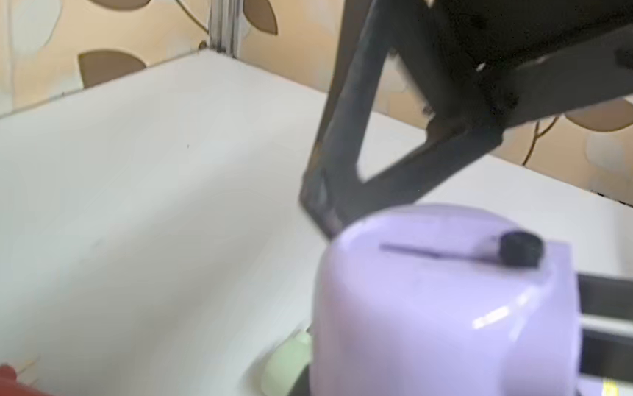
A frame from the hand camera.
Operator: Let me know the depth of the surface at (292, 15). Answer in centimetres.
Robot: about 81.2 centimetres
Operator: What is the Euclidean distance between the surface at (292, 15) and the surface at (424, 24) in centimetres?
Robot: about 71.3 centimetres
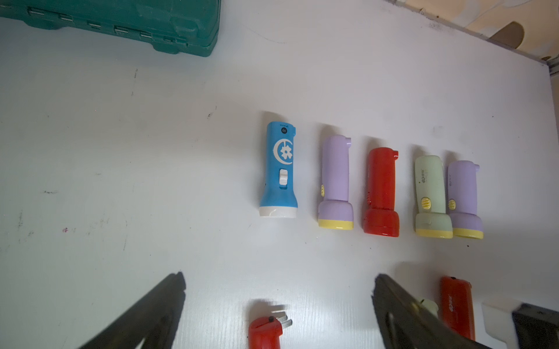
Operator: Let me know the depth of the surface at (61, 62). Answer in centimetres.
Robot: about 22.3 centimetres
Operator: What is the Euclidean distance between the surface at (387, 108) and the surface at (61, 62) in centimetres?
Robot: about 45.4 centimetres
